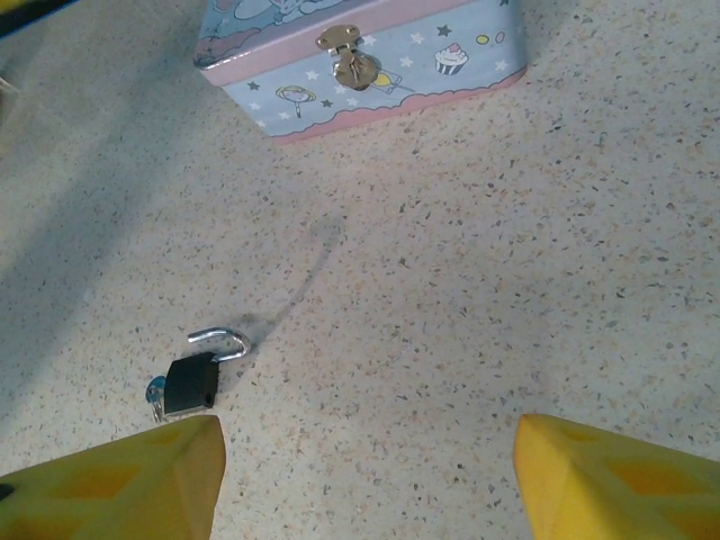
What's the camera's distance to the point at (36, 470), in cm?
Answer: 6.9 cm.
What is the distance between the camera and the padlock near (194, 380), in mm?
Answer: 241 mm.
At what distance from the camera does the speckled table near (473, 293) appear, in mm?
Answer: 207 mm.
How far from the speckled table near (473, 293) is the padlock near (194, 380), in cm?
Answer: 15.6 cm.
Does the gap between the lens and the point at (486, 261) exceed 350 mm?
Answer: No.
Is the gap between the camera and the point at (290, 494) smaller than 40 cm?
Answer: Yes.
